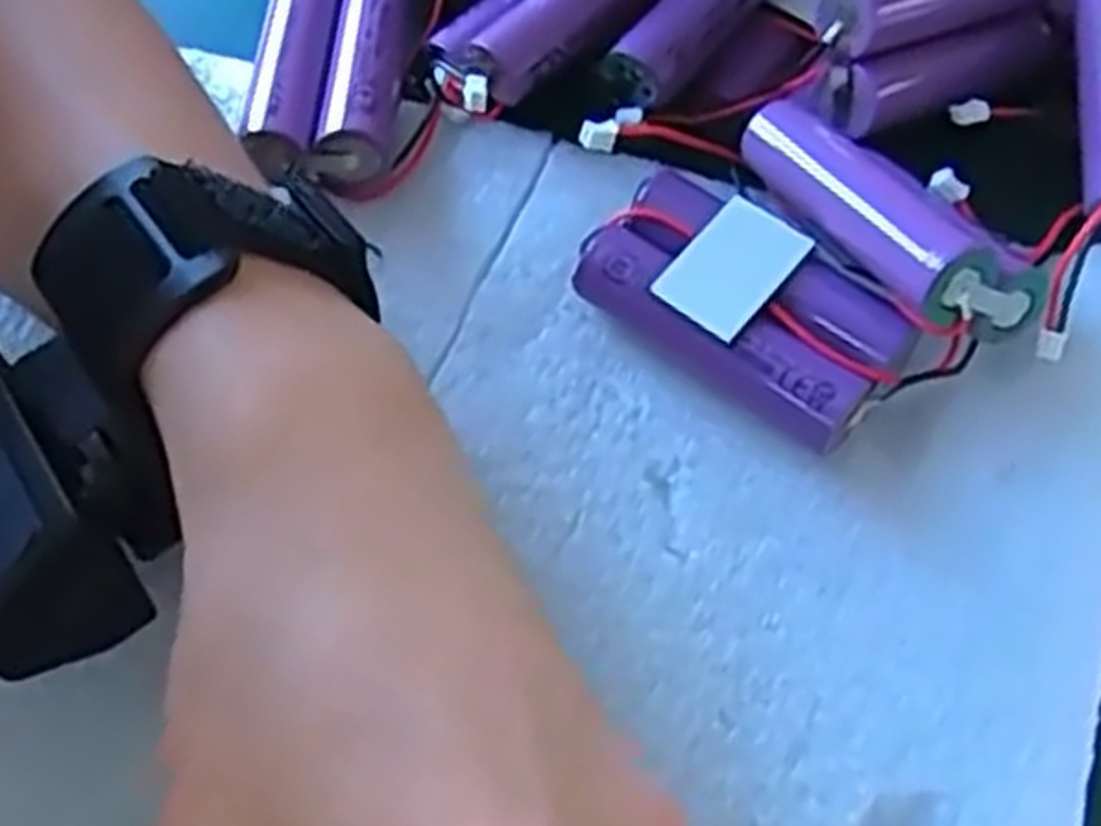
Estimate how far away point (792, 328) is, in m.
0.271
